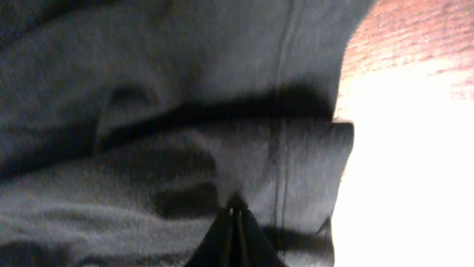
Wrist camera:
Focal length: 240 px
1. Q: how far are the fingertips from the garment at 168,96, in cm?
Distance is 5.7 cm.
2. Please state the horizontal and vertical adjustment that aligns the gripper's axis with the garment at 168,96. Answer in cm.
The gripper should go 2.8 cm left and 4.3 cm up.
